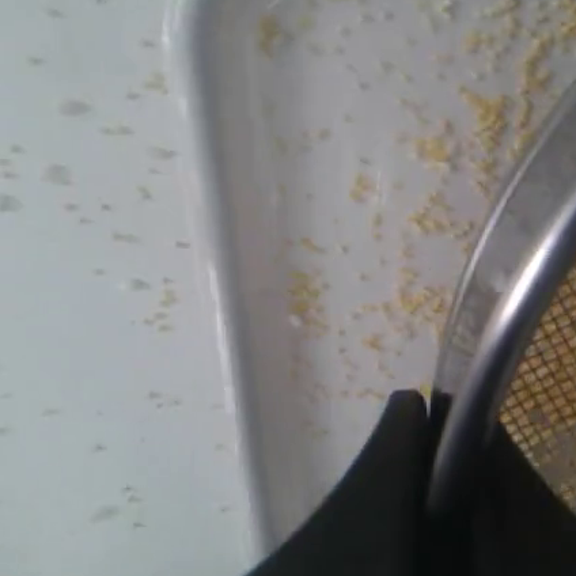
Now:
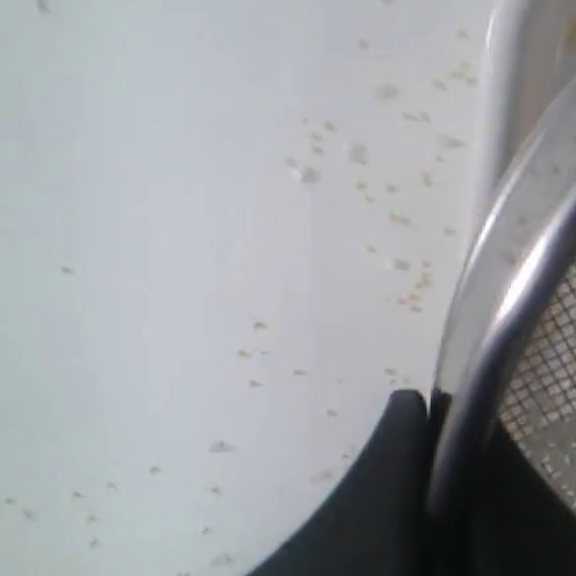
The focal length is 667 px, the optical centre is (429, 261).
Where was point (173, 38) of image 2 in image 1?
out of view
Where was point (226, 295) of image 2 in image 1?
out of view
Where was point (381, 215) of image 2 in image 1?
[101, 236]
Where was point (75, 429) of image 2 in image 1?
out of view
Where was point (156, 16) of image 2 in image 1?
out of view
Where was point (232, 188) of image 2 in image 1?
out of view
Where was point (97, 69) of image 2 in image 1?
out of view
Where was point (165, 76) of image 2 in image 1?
out of view
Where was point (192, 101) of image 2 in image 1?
out of view
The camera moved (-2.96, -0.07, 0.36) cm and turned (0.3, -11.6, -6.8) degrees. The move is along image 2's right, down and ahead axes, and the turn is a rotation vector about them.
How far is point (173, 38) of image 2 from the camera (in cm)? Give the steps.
Same point in image 1: out of view, so can't triangulate
Estimated depth ≈ 14.8 cm
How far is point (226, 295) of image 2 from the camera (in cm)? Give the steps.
Same point in image 1: out of view, so can't triangulate
Estimated depth ≈ 16.7 cm
